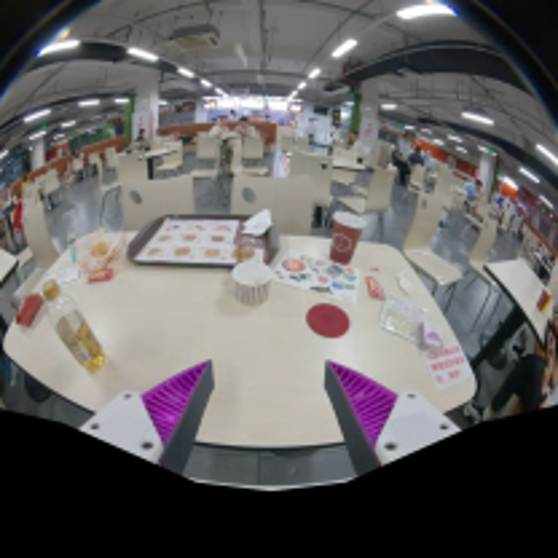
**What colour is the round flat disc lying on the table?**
Dark red

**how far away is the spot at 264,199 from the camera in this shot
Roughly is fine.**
Along the camera's viewing axis, the spot at 264,199 is 3 ft out.

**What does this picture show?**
It shows a table scattered with food packaging, a tray and drinks in a big canteen-like room, seen from above a two-fingered gripper.

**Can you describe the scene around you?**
I'm at a light-coloured table in a large dining hall, with my two gripper fingers reaching in from the near edge. On the table are a tray, cups, a bottle, printed paper and some wrappers. Behind it are many more tables and chairs, with a few people seated in the distance.

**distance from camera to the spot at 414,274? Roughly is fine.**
Relative to the camera, the spot at 414,274 sits at a depth of 2 ft.

